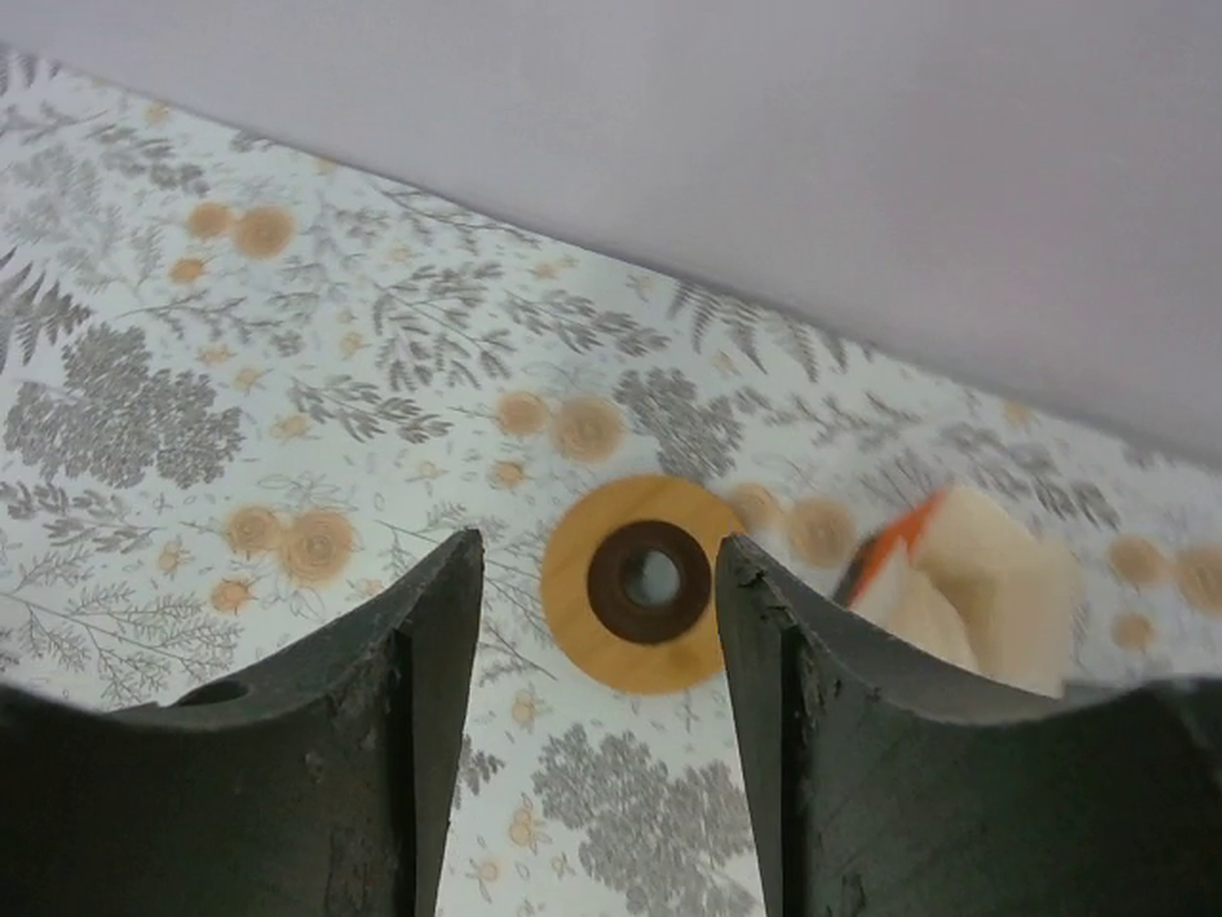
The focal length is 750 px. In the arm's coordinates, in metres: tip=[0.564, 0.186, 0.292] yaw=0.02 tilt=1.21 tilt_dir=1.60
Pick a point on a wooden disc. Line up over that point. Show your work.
Wooden disc: at (676, 663)
Spot straight below the gripper: (607, 652)
Offset right in the picture: about 0.037 m
Offset up in the picture: about -0.006 m
Picture right, in the arm's axes = (cos(yaw), sin(yaw)) = (cos(0.02), sin(0.02)) = (1.000, 0.020)
Picture up, in the arm's axes = (-sin(yaw), cos(yaw)) = (-0.020, 1.000)
Move = offset right * picture right + offset up * picture up = 0.037 * (1.000, 0.020) + (-0.006) * (-0.020, 1.000) = (0.037, -0.005) m
New position = tip + move = (0.564, 0.186) + (0.037, -0.005) = (0.601, 0.181) m
Distance to move = sqrt(0.037^2 + (-0.005)^2) = 0.037 m
Lined up before the move (within 0.02 m)? 0.037 >= 0.02, so no
